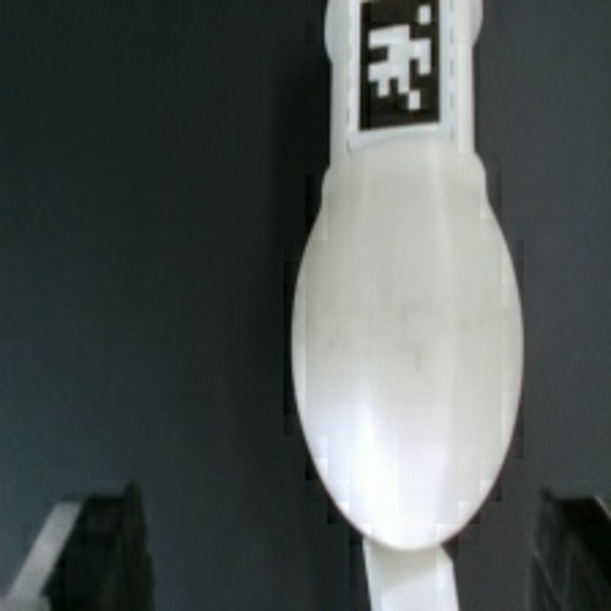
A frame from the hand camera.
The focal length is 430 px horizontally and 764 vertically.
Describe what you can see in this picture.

A smooth, glossy white object with a rounded oval body lies against a dark grey surface. A black and white pixel-patterned tag sits on its narrower upper part, and a thin white piece extends from the bottom. Dark gripper fingers show at the two lower corners.

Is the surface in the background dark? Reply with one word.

Yes

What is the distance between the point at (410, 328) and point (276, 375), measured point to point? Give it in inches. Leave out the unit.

2.6

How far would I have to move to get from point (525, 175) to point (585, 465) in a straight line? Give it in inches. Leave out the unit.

2.4

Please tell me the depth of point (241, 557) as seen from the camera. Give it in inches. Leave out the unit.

5.8

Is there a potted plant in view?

No, there isn't one.

